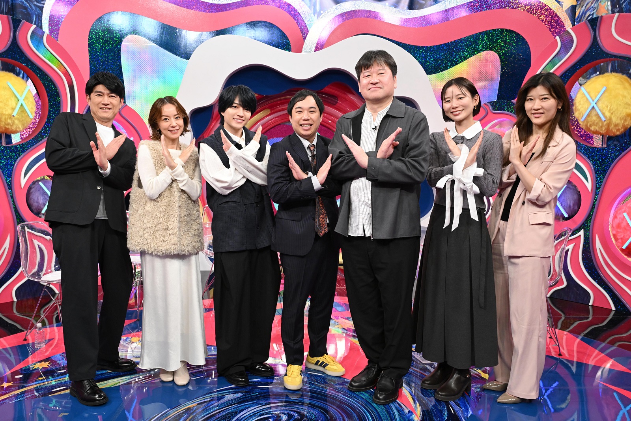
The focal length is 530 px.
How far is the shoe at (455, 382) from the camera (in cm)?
287.7
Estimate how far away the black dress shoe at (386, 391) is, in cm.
288.5
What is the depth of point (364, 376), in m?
2.929
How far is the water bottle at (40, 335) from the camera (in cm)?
350.4
